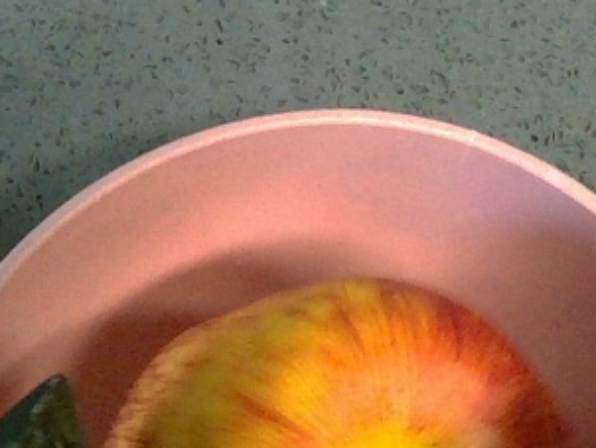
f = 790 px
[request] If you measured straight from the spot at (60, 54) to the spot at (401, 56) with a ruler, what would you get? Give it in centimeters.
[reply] 8.9
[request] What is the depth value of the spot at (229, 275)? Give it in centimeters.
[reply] 14.8
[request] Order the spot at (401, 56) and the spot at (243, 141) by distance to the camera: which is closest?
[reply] spot at (243, 141)
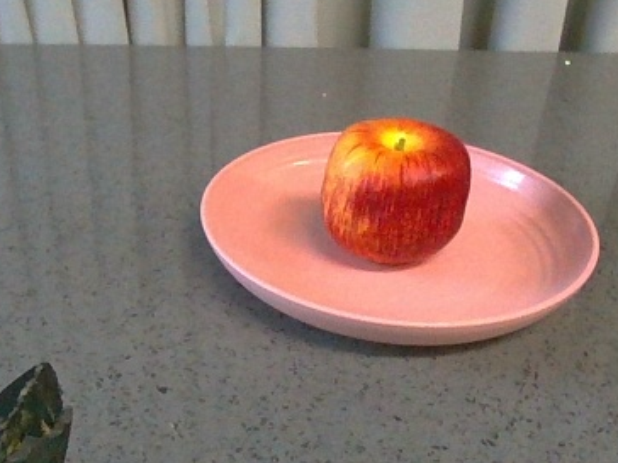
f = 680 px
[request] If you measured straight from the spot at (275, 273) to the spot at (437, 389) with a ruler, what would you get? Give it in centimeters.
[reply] 9.6
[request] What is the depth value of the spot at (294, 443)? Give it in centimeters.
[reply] 24.3
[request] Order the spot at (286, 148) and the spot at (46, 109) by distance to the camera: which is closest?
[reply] spot at (286, 148)
